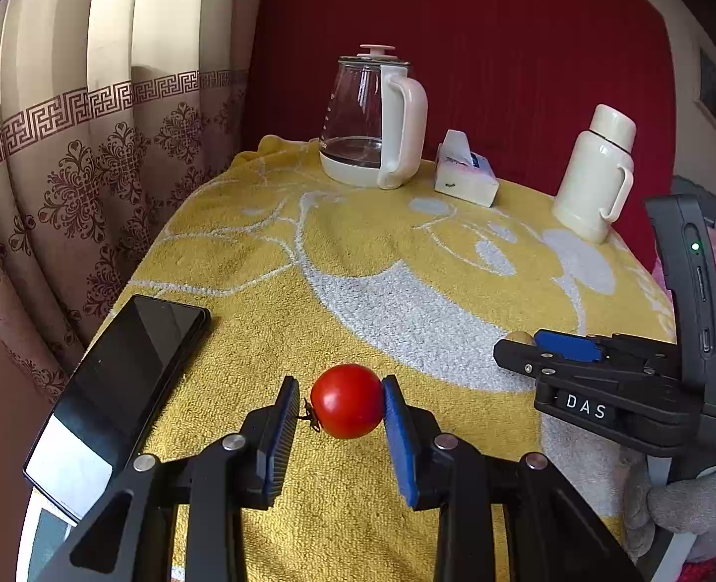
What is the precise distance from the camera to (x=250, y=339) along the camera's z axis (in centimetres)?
18.9

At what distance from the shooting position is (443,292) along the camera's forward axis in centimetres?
25.2

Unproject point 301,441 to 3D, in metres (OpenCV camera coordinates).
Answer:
(-0.028, 0.078, 0.142)

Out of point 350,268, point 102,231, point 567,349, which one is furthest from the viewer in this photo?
point 102,231

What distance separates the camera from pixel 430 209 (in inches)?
14.31

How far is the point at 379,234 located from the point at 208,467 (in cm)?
26.8

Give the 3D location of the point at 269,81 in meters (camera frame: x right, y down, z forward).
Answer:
(-0.284, -0.714, 0.822)

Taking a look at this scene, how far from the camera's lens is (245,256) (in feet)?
0.841

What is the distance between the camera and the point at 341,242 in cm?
28.7

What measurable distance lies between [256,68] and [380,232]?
0.936 metres

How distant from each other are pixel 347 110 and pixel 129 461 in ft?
1.405

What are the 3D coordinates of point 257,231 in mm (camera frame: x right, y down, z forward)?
(-97, -59, 284)

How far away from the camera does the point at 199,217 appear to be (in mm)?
284

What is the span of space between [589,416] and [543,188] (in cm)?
103.8

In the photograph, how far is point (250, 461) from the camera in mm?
68

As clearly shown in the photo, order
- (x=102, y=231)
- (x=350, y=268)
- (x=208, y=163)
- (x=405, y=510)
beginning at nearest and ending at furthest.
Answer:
(x=405, y=510), (x=350, y=268), (x=102, y=231), (x=208, y=163)

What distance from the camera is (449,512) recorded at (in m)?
0.050

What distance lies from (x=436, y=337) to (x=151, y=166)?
0.664 meters

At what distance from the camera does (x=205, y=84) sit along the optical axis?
56.5 cm

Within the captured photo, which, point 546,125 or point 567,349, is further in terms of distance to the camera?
point 546,125

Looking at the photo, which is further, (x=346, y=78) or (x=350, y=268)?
(x=346, y=78)

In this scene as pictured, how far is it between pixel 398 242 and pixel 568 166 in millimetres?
408

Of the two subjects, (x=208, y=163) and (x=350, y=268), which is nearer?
(x=350, y=268)
